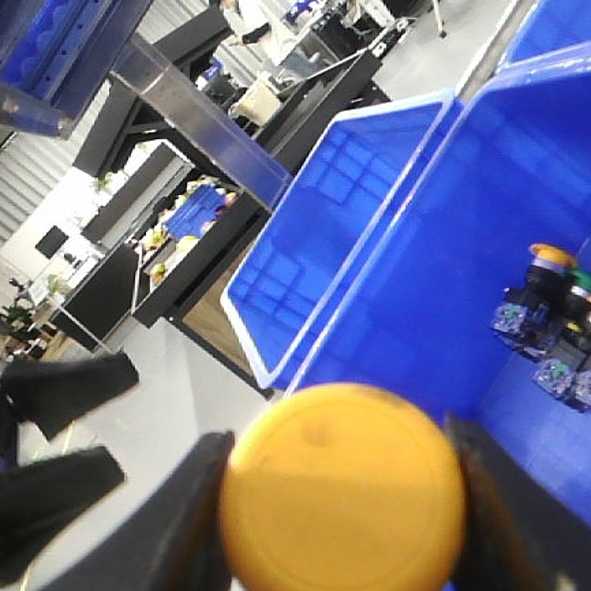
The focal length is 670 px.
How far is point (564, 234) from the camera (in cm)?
58.2
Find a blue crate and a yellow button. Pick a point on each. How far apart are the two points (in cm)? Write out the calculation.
Blue crate: pixel (363, 168), depth ≈ 100.1 cm
Yellow button: pixel (341, 500), depth ≈ 9.6 cm
Difference across the image ≈ 22.1 cm
Depth difference = 100.1 - 9.6 = 90.5 cm
Distance = √(difference across the image² + depth difference²) = √(22.1² + 90.5²) = 93.2 cm
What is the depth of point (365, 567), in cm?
9.2
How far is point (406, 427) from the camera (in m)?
0.10
